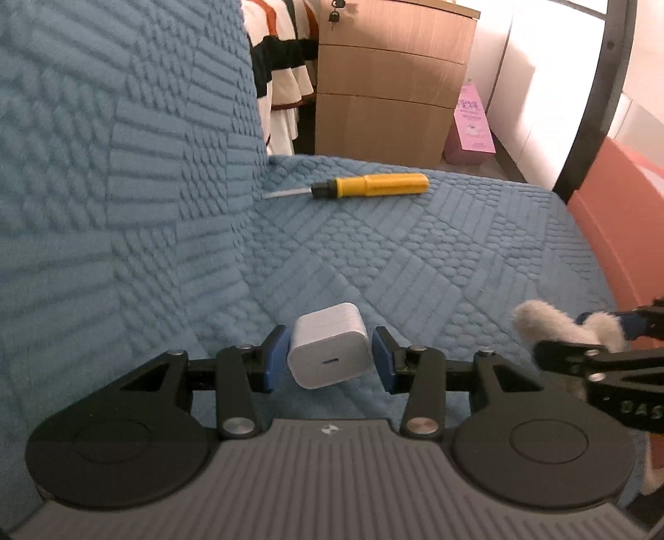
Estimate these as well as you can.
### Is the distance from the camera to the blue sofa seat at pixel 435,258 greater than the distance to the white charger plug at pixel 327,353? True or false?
True

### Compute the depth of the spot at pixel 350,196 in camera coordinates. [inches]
11.5 in

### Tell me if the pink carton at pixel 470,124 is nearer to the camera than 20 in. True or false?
False

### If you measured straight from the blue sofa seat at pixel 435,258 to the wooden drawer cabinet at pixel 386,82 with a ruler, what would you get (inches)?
26.6 in

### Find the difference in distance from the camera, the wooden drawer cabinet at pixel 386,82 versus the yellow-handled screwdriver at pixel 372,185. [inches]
17.4 in

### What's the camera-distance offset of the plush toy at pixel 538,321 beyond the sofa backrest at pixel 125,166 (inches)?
1.6 in

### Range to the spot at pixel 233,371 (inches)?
3.3 in

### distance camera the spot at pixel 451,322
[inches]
8.4 in

